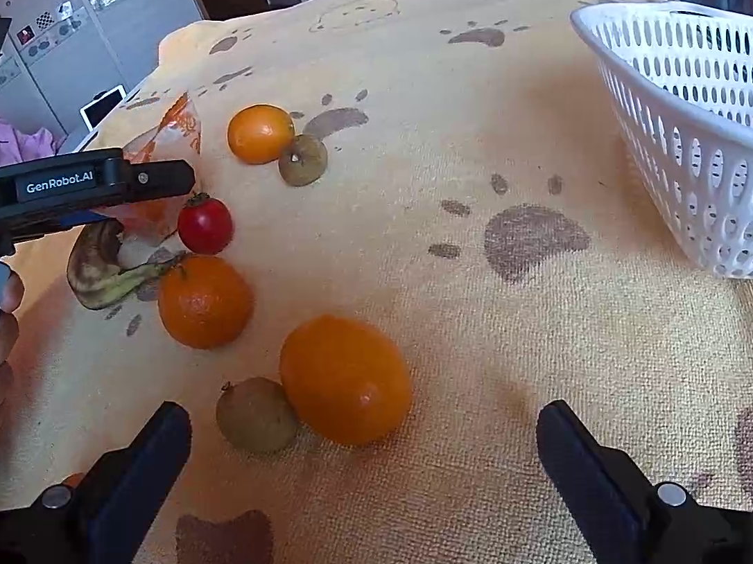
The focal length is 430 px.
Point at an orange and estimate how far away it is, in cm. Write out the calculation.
Pixel: (343, 375)
Opposite edges: (315, 318), (376, 439)
Size in pixels = sqrt((376 - 315)**2 + (439 - 318)**2) = 136 px
Real size ~ 4.2 cm
Depth = focal length * real size / size in pixels = 430 * 4.2 / 136 = 13.3 cm
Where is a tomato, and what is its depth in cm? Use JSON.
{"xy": [204, 224], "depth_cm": 20.6}
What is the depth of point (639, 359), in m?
0.123
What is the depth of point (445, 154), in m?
0.216
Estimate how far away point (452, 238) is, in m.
0.179
